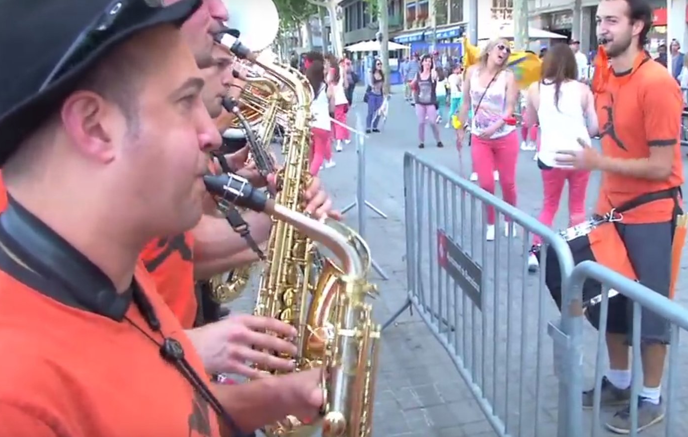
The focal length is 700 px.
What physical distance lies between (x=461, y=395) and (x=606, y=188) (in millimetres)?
1471

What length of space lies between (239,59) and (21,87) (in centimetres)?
242

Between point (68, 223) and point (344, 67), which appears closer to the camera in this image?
point (68, 223)

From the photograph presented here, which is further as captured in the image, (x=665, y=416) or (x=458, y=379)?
(x=458, y=379)

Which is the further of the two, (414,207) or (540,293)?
(414,207)

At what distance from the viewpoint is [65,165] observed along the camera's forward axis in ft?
3.53

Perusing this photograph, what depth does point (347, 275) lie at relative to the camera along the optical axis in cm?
219

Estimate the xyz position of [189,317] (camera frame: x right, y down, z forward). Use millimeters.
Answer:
(-491, 312, 2212)

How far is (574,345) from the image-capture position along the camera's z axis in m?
2.34

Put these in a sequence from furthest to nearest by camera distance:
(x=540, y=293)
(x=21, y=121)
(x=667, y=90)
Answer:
(x=667, y=90)
(x=540, y=293)
(x=21, y=121)

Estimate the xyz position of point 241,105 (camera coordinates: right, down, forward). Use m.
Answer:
(-0.55, -0.61, 3.74)

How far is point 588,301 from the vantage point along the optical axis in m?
2.73

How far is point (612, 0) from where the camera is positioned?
354 centimetres

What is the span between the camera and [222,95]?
8.68 ft

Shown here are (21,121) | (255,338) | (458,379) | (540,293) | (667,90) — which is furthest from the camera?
(458,379)

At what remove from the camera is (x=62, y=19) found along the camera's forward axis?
3.46 ft

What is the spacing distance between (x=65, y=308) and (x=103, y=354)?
89mm

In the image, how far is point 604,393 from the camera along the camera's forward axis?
12.2 feet

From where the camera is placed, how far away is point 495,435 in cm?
368

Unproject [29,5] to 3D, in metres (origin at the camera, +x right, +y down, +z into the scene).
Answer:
(-0.48, -0.32, 1.06)

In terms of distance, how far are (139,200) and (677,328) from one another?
4.83 ft

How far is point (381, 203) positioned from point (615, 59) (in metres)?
5.64

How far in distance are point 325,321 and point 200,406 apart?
4.12 ft
